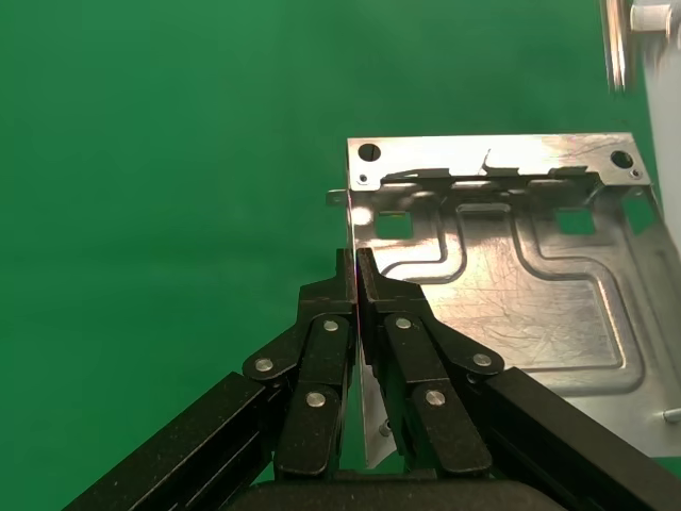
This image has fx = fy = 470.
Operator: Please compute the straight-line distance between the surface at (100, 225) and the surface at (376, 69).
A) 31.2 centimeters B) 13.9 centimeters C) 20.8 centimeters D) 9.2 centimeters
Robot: C
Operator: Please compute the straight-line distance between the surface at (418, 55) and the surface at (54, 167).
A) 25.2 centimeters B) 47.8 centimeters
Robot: A
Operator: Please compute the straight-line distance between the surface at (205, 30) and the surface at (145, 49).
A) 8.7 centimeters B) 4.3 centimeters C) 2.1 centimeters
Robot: B
